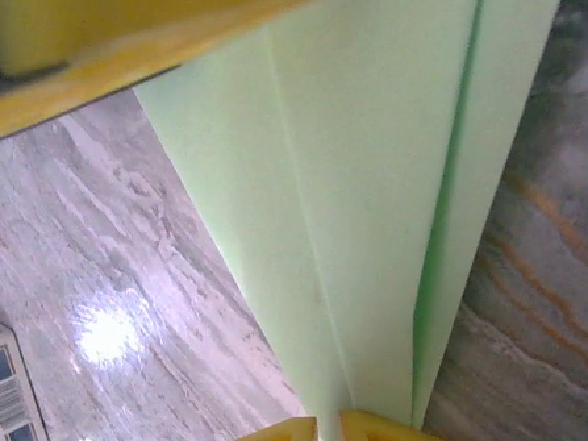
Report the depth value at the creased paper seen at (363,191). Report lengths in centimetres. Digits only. 7.3
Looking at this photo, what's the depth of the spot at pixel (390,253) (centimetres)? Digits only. 7.3
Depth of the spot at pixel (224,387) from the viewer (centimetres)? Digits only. 11.8
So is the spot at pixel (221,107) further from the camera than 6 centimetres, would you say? Yes
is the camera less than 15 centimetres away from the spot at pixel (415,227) Yes
